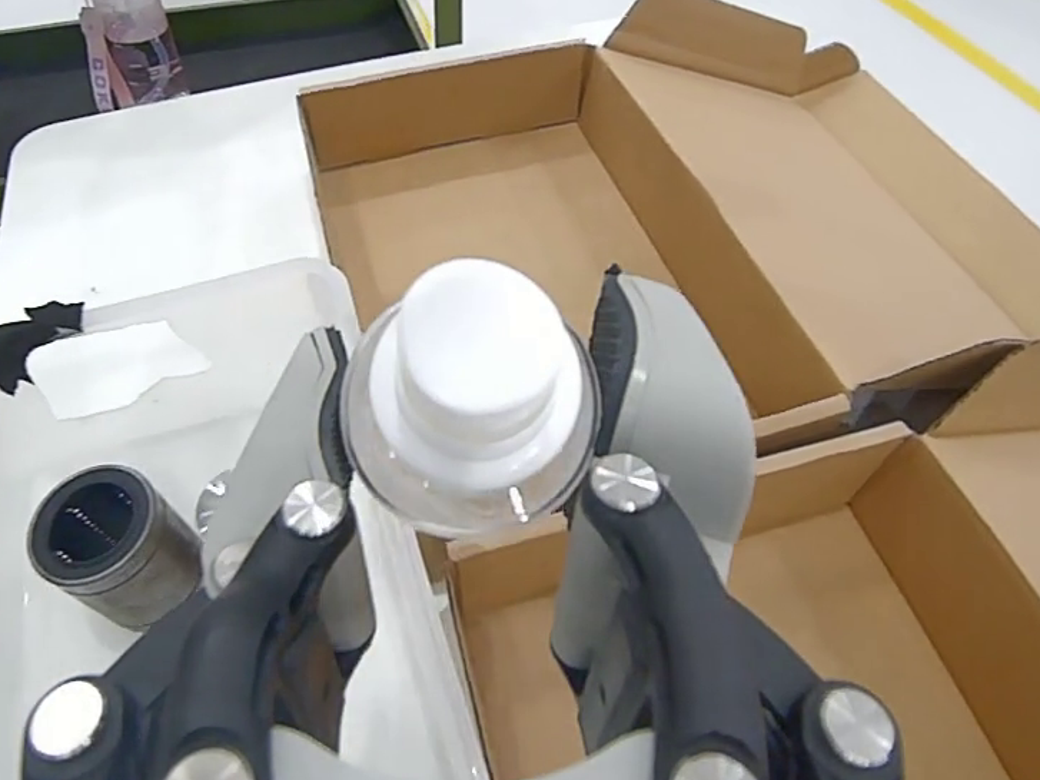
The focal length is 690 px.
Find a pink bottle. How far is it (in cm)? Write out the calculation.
Location: (125, 16)
Edge pixels: (81, 25), (161, 2)
Span in pixels = sqrt((161 - 81)**2 + (25 - 2)**2) = 83 px
True span ~ 9.6 cm
Depth = focal length * true span / span in pixels = 690 * 9.6 / 83 = 79.8 cm
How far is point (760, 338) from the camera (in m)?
0.362
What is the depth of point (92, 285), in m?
0.448
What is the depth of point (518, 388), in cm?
9.0
